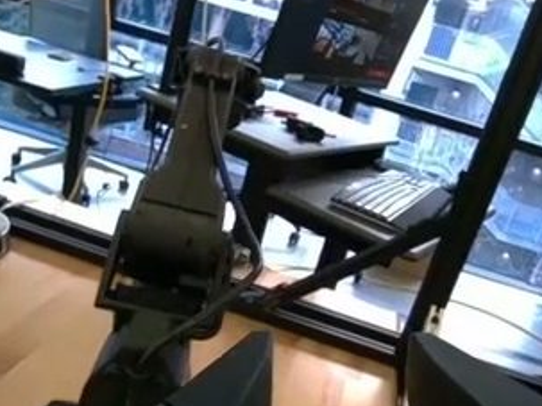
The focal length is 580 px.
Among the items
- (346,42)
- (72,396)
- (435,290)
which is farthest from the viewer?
(346,42)

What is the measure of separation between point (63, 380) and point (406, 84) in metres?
3.253

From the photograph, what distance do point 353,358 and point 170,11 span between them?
3193 millimetres

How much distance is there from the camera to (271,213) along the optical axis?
1259 mm

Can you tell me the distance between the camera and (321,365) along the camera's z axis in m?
0.771

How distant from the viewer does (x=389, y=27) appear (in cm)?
151.0

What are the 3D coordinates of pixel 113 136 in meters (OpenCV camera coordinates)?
(-0.970, -0.401, 3.653)

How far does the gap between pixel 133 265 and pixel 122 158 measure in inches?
134.35

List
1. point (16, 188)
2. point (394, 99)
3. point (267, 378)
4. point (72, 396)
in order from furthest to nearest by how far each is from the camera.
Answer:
point (394, 99)
point (16, 188)
point (72, 396)
point (267, 378)

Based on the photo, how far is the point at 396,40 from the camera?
1573mm

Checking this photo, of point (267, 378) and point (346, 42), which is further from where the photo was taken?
point (346, 42)

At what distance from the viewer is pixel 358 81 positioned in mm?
1536

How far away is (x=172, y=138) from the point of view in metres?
0.455

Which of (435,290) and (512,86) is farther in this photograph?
(435,290)

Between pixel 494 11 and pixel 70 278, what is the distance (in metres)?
3.206

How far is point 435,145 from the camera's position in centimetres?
357.6

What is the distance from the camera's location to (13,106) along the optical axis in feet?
12.218

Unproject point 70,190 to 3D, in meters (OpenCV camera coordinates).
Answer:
(-0.884, -0.051, 2.596)

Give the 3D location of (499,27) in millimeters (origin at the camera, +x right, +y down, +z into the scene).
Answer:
(1313, -997, 3372)

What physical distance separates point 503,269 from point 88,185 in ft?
8.529

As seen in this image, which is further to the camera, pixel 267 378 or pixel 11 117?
pixel 11 117

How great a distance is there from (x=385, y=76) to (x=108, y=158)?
2427mm

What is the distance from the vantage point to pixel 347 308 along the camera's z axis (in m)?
0.900
